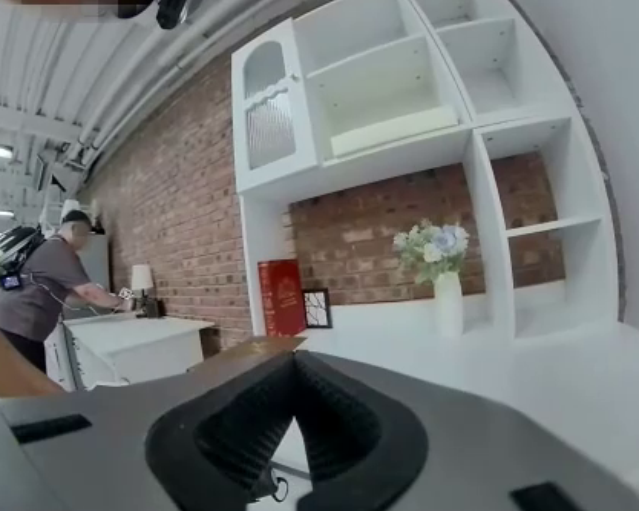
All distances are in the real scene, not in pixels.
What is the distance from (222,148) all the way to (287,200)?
0.663 m

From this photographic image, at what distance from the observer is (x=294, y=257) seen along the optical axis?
3.312 feet

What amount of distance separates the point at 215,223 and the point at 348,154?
0.938m

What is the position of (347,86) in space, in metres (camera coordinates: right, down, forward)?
(0.109, -0.583, 0.687)

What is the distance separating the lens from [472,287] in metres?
0.738

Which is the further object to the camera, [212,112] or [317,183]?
[212,112]

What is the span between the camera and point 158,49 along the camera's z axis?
105.1 centimetres

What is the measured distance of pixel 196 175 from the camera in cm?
128.9

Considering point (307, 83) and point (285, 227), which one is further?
point (285, 227)

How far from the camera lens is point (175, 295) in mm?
1403

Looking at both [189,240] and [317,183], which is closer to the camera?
[317,183]

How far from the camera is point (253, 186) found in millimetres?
698

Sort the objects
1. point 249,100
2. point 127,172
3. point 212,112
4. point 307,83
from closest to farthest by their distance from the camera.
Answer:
point 307,83 → point 249,100 → point 212,112 → point 127,172

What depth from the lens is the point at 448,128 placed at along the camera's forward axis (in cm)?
48.3

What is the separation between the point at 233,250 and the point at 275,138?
0.694 metres

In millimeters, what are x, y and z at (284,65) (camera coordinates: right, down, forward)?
(-110, -660, 645)

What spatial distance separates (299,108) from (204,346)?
1386mm

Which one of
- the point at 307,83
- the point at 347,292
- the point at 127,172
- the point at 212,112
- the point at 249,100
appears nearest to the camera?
the point at 307,83

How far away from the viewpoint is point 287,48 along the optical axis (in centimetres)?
63.1

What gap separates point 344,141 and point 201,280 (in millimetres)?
1147

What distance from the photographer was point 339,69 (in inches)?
23.80

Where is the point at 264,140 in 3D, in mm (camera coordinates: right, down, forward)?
(-176, -375, 681)

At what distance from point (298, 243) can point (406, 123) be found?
0.645 m
